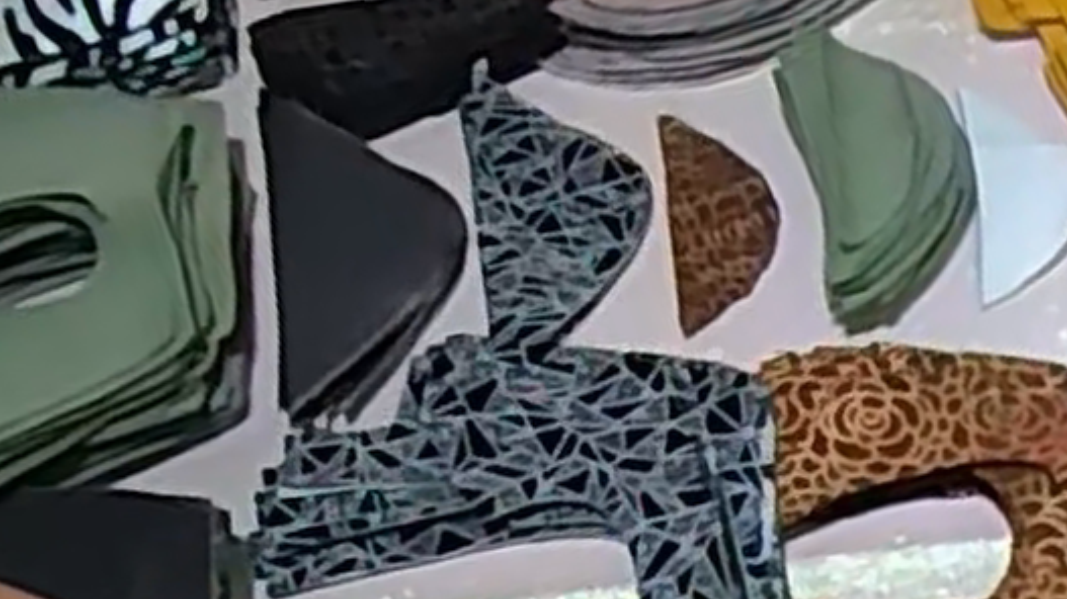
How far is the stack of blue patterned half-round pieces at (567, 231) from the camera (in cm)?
66.8
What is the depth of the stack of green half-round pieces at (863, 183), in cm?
65.3
